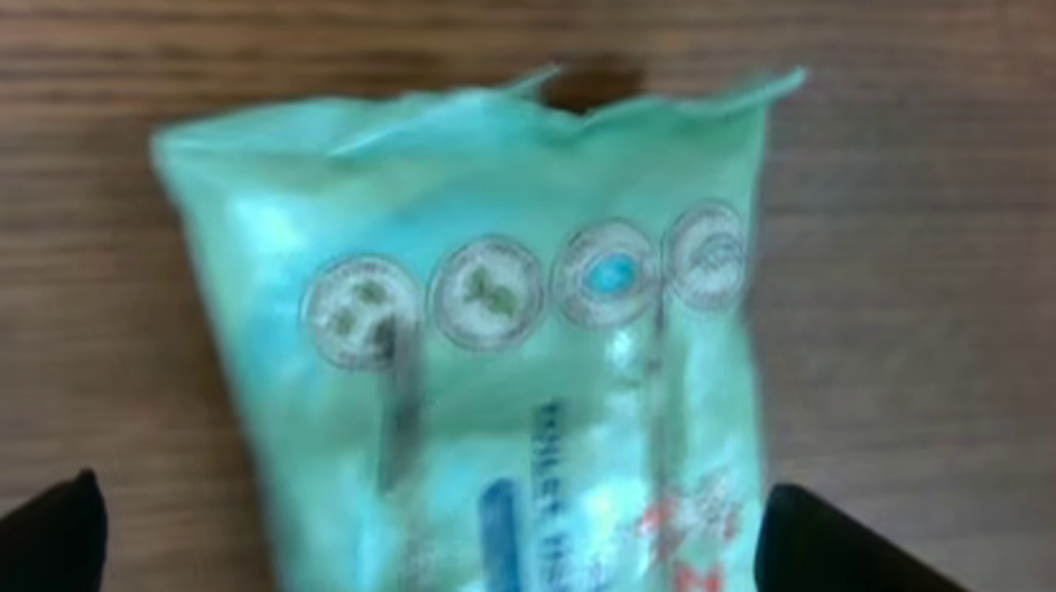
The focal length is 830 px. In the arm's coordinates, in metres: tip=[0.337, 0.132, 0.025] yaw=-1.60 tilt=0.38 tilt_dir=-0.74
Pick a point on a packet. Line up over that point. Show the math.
Packet: at (470, 248)
Spot straight below the gripper: (408, 482)
Error right in the picture ≈ 0.007 m
Error up in the picture ≈ 0.030 m
Picture right, in the arm's axes = (cos(yaw), sin(yaw)) = (cos(-1.60), sin(-1.60)) = (-0.029, -1.000)
Picture up, in the arm's axes = (-sin(yaw), cos(yaw)) = (1.000, -0.029)
Move = error right × picture right + error up × picture up = 0.007 × (-0.029, -1.000) + 0.030 × (1.000, -0.029) = (0.030, -0.008) m
Goal = tip + move = (0.337, 0.132) + (0.030, -0.008) = (0.367, 0.124) m
Length of the move = √(0.030² + (-0.008)²) = 0.031 m
Lined up before moving (within 0.02 m)? 0.031 ≥ 0.02, so no
